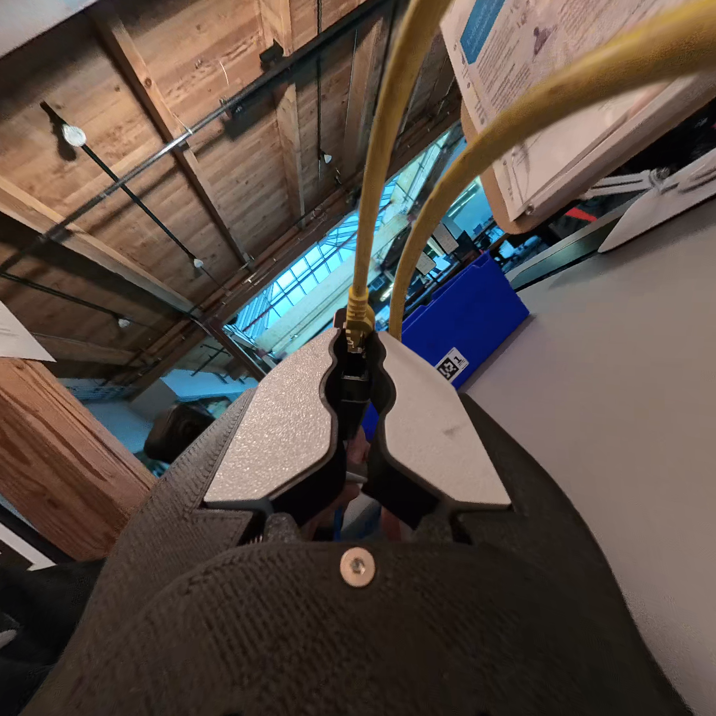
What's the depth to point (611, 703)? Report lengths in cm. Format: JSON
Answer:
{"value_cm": 4}
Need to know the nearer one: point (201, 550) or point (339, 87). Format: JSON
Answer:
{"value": "point (201, 550)"}
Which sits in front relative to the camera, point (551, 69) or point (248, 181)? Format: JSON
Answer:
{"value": "point (551, 69)"}
